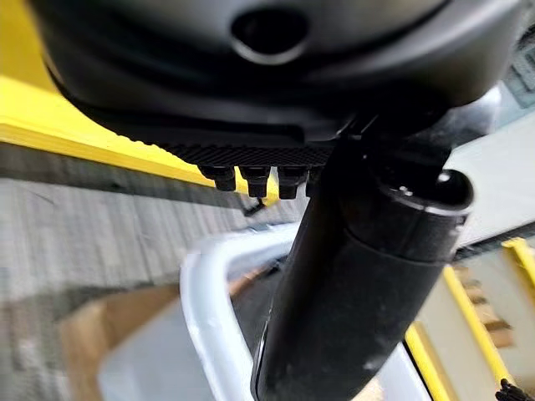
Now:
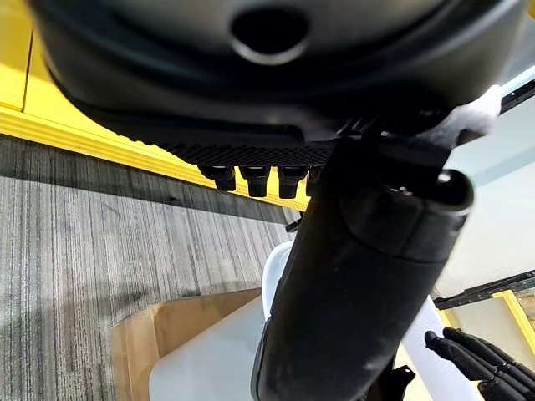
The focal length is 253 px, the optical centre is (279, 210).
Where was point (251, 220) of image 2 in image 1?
[206, 206]
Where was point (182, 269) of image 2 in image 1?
[132, 260]
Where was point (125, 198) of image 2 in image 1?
[61, 187]
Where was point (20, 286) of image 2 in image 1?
out of view
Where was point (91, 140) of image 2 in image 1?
[14, 127]
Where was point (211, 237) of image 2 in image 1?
[163, 225]
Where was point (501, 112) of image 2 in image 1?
hidden
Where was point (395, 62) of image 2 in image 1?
on the gripper
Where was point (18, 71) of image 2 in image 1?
out of view
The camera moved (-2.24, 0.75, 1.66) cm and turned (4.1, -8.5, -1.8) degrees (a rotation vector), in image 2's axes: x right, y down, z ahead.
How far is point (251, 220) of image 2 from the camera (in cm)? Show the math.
In image 1: (206, 206)
Lens distortion: small
Without the rotation = (206, 206) rotated by (-4.1, 8.5, 1.8) degrees = (245, 222)
Shift in x = 245 - 251 = -6 px, too small to triangulate
Estimated depth ≈ 92.4 cm
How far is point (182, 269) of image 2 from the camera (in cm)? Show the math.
In image 1: (132, 260)
Lens distortion: small
Without the rotation = (132, 260) rotated by (-4.1, 8.5, 1.8) degrees = (175, 271)
Shift in x = 175 - 182 = -7 px, too small to triangulate
Estimated depth ≈ 62.2 cm
